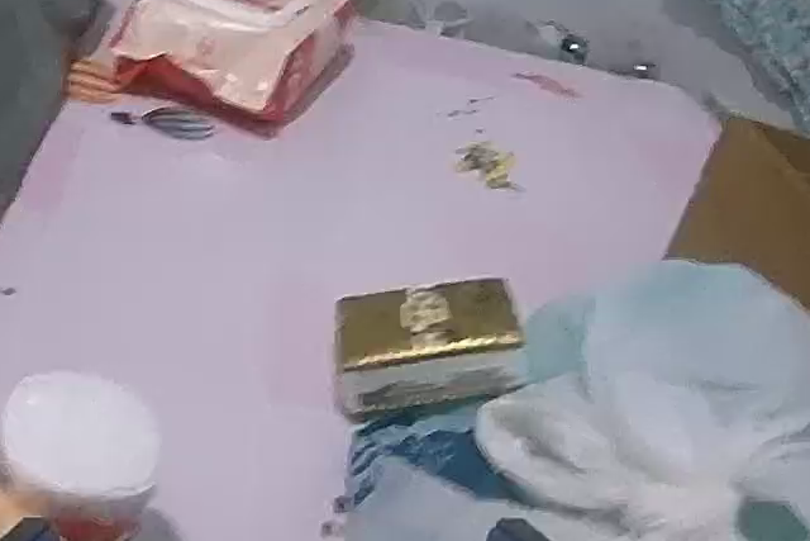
In the displayed image, does the gold box at x=425, y=340 lie down or up relative to the pink wipes pack?
=> down
For a robot that picked up the pink wipes pack, which way would it carry it to reach the pale blue fluffy plush, left or right in the frame?
=> right
In image coordinates, is the pale blue fluffy plush located right or left of the gold box at x=425, y=340?
=> right
Which direction in the image, down or up, should the pale blue fluffy plush be moved toward the pink wipes pack?
=> up
With respect to the camera, is the pink wipes pack moved farther or closer when it's brought to the gold box at x=425, y=340?
=> closer
